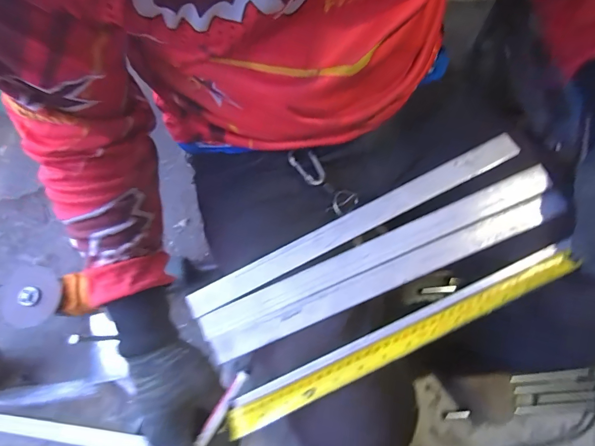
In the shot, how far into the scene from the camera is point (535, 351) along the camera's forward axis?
1.513 feet

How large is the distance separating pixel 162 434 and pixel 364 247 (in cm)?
26.3

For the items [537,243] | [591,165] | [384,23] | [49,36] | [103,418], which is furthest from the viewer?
[103,418]

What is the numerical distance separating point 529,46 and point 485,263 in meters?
0.264

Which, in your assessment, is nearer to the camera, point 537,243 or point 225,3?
point 225,3

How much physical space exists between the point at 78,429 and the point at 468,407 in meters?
0.742

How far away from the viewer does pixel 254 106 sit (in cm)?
31.7

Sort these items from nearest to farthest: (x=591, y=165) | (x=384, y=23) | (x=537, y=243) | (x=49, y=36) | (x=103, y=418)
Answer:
1. (x=49, y=36)
2. (x=384, y=23)
3. (x=591, y=165)
4. (x=537, y=243)
5. (x=103, y=418)

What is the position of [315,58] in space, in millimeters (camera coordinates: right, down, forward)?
(14, -135, 299)

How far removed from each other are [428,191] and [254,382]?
0.267 meters

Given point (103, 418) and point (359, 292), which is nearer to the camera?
point (359, 292)

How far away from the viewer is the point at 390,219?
38.0 cm

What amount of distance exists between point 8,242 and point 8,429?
1.073ft

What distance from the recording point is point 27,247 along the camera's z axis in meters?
0.690

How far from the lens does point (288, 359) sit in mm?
385

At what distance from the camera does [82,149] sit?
32.6 centimetres

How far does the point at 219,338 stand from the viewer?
14.07 inches

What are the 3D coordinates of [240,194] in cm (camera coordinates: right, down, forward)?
(-6.0, -3.0, 38.9)

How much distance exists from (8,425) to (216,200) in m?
0.560

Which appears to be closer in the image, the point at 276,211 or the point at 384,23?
the point at 384,23

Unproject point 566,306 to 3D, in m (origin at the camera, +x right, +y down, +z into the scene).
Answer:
(0.280, 0.087, 0.380)

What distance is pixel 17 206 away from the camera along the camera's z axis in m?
0.717

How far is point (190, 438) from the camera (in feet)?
1.152
